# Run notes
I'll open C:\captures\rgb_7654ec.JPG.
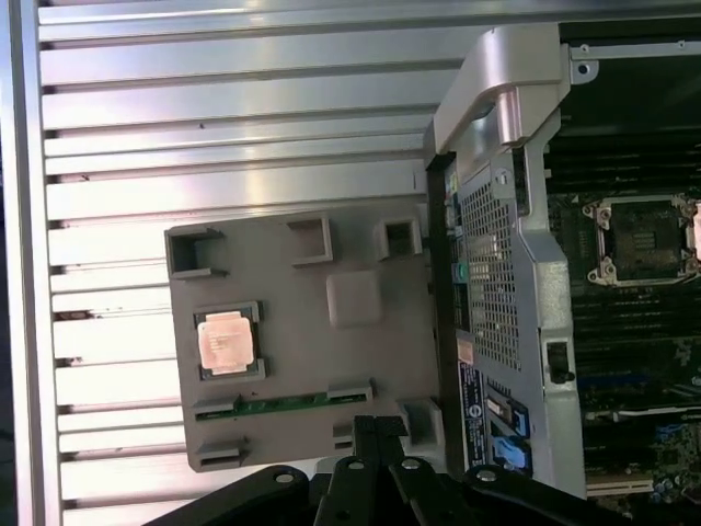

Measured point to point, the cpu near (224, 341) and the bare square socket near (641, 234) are 358 mm apart.
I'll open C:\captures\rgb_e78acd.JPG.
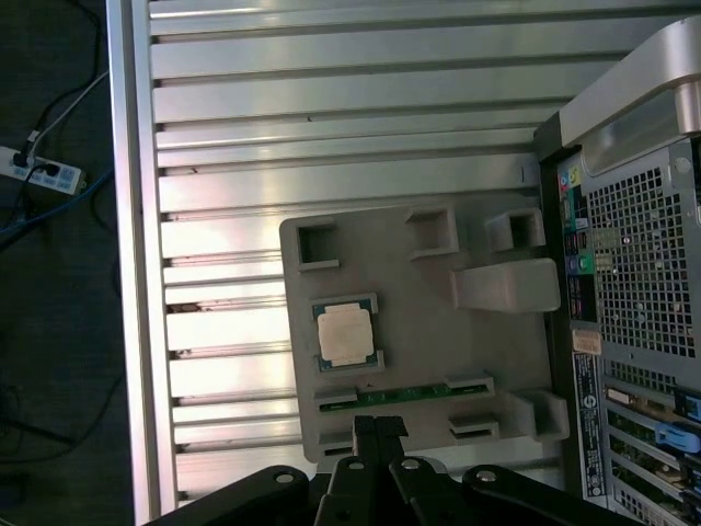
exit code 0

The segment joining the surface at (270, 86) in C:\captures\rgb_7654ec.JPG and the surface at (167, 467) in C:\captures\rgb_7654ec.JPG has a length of 341 mm.
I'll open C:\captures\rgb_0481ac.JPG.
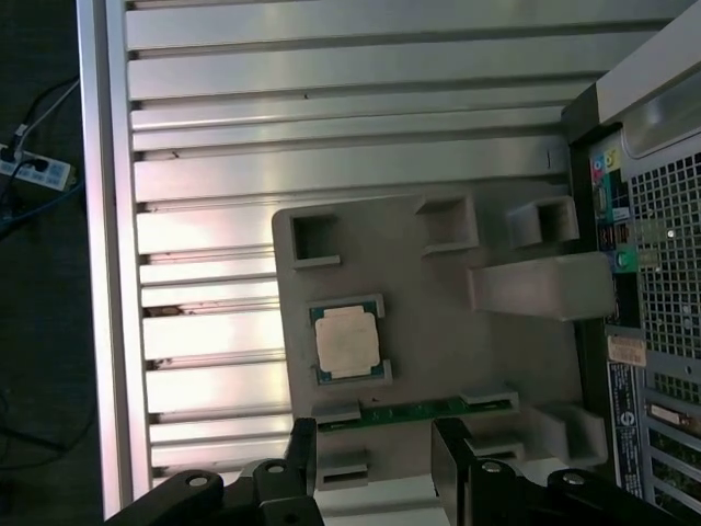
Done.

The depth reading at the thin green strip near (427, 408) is 311 mm.
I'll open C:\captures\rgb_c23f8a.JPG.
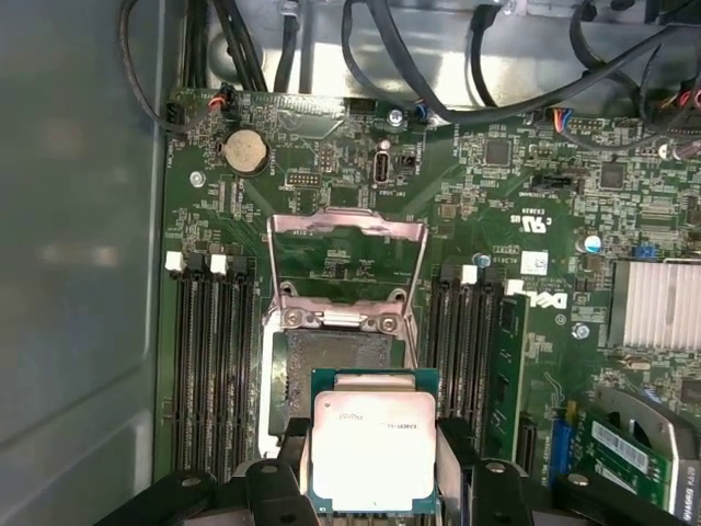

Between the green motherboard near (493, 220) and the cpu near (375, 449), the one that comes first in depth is the cpu.
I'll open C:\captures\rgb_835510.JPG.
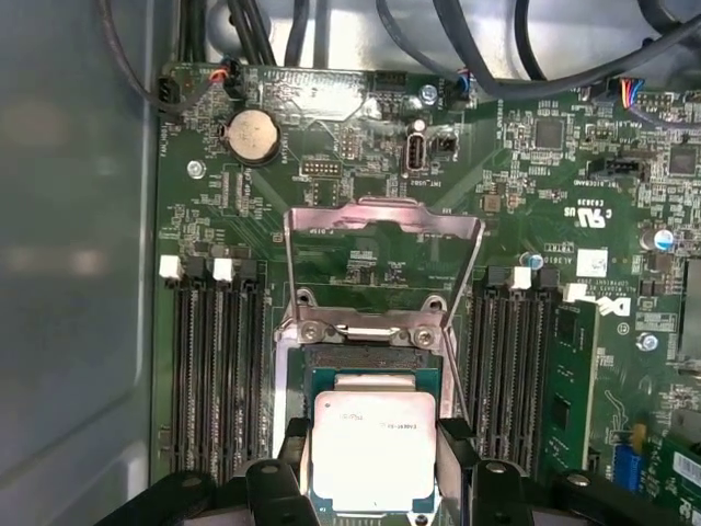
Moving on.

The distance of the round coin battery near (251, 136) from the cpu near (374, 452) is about 129 mm.
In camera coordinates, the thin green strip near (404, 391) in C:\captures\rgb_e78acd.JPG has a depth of 363 mm.
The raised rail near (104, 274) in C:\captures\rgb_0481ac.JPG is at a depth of 323 mm.
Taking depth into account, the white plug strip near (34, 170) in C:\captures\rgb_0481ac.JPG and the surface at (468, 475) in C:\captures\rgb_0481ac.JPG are 1334 mm apart.
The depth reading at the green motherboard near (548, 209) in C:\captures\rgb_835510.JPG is 185 mm.
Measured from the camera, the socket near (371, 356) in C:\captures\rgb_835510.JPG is 164 mm away.
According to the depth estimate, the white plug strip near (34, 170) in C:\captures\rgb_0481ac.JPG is 1105 mm from the camera.
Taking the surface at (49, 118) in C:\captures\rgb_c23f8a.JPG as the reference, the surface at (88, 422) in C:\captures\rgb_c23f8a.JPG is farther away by 32 mm.
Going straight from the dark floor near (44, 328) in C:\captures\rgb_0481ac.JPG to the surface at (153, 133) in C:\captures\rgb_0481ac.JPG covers 1043 mm.
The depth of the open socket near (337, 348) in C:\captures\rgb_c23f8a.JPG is 214 mm.
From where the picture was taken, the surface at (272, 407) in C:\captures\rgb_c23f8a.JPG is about 216 mm away.
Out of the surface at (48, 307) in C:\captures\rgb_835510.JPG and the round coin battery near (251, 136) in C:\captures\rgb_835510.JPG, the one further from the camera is the round coin battery near (251, 136) in C:\captures\rgb_835510.JPG.
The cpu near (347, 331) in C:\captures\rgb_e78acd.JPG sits 352 mm from the camera.
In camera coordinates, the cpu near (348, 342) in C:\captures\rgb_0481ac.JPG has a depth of 306 mm.
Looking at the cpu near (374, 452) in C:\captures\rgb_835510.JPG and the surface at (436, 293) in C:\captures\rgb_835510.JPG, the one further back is the surface at (436, 293) in C:\captures\rgb_835510.JPG.
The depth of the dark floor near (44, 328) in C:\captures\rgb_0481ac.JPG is 1113 mm.
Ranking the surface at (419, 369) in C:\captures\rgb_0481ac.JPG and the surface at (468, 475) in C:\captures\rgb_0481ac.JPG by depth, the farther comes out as the surface at (419, 369) in C:\captures\rgb_0481ac.JPG.
